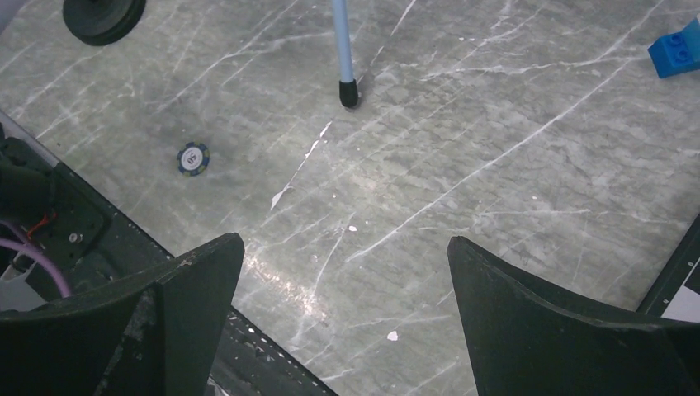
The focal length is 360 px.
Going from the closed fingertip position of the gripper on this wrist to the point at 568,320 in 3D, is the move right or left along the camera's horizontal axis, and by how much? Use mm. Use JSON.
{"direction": "right", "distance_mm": 44}

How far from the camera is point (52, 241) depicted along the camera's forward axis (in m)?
0.409

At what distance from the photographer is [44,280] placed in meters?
0.407

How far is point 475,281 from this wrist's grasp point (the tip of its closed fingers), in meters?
0.056

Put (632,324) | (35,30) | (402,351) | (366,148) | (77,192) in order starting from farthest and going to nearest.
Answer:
1. (35,30)
2. (77,192)
3. (366,148)
4. (402,351)
5. (632,324)

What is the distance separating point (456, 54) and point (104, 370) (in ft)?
1.256

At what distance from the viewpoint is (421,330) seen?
32.4 cm

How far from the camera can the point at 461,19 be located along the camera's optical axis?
0.376m

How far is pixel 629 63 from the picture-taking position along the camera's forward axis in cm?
33.5

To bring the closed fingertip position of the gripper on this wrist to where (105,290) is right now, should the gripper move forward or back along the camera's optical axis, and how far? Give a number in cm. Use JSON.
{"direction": "back", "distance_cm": 6.4}

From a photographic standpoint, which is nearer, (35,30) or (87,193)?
(87,193)

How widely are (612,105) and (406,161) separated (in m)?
0.197

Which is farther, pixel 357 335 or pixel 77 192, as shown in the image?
pixel 77 192

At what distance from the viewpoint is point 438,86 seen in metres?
0.366

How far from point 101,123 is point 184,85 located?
11.9 centimetres

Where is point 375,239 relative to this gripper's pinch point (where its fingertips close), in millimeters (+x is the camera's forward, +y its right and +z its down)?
(199, 24, 23)

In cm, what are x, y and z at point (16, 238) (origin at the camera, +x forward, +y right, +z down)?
(41.7, -40.0, 5.0)

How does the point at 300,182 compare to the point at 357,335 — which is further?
the point at 300,182

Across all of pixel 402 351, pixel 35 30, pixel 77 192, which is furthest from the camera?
pixel 35 30

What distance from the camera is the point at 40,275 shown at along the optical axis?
16.10 inches

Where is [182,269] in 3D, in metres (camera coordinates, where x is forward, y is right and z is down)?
(0.101, -0.049, 0.021)

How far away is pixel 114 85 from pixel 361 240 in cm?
37.6

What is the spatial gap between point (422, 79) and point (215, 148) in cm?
23.9

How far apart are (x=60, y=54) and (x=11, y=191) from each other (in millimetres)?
221

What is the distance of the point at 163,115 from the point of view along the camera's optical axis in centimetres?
42.5

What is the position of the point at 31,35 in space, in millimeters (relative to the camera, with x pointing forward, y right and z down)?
(495, -453, -225)

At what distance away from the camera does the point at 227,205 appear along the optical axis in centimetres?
38.6
